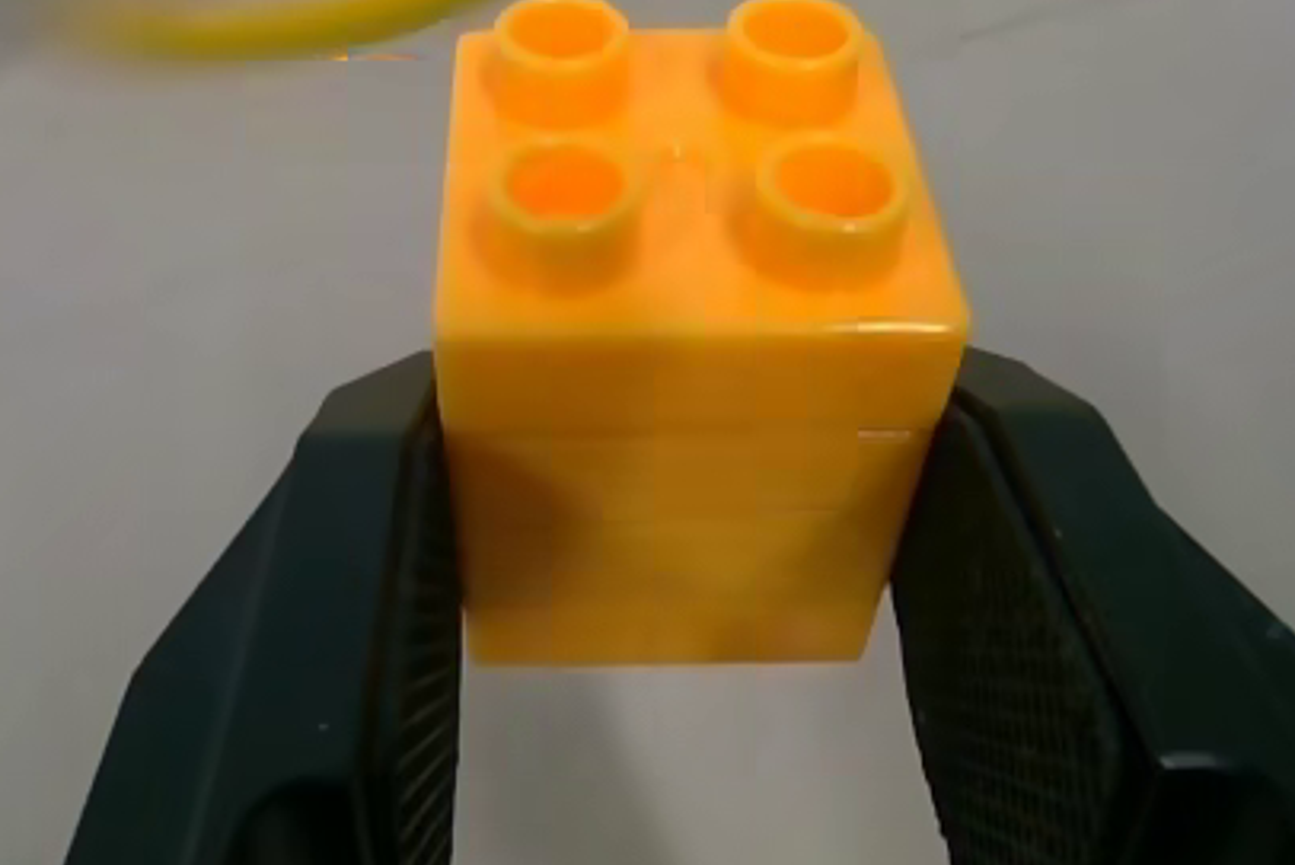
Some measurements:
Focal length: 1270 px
The scene depth at the orange block is 7.4 centimetres.
Side to side, the width of the orange block is about 3.1 centimetres.
The longest visible dimension of the orange block is 4.7 centimetres.
